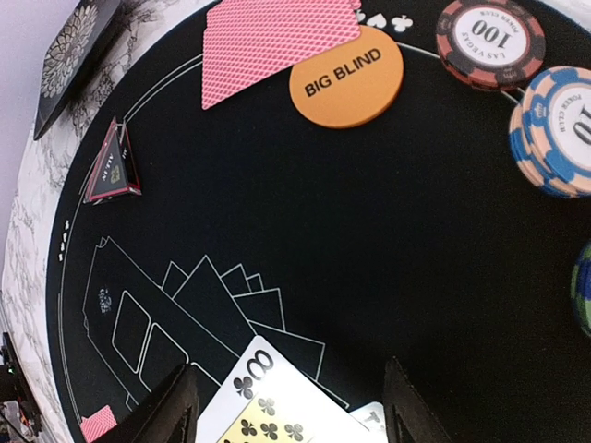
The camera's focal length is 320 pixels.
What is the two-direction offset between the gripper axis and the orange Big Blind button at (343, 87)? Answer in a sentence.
To center the orange Big Blind button at (343, 87) on the tool axis, the gripper moves 0.8 inches right and 3.3 inches up.

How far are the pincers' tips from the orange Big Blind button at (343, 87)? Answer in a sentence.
Right now, the orange Big Blind button at (343, 87) is 4.3 inches from the gripper tips.

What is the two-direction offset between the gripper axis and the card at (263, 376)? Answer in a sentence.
To line the gripper up with the card at (263, 376) in its own frame, it should move 0.4 inches left and 1.1 inches down.

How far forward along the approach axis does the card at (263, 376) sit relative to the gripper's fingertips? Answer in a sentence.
In the gripper's forward direction, the gap from the tips to the card at (263, 376) measures 0.8 inches.

